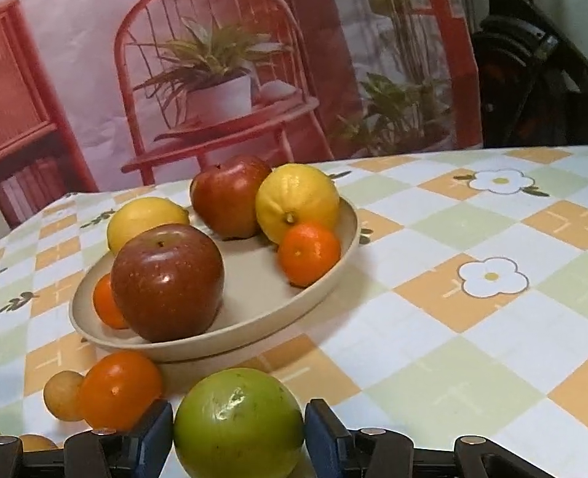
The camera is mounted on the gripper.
From the viewpoint of this photo, the surface at (439, 92) is 114.4cm away.
The 3D distance between the surface at (39, 43) and the surface at (400, 292) comes to 85.2cm.
Comparing the surface at (39, 5) and the surface at (166, 328), the smaller distance from the camera belongs to the surface at (166, 328).
The distance between the lens and the surface at (436, 283) is 24.6cm.
In this image, the depth of the surface at (400, 292) is roughly 24.7cm.
The photo places the surface at (507, 85) at a depth of 115.8cm.
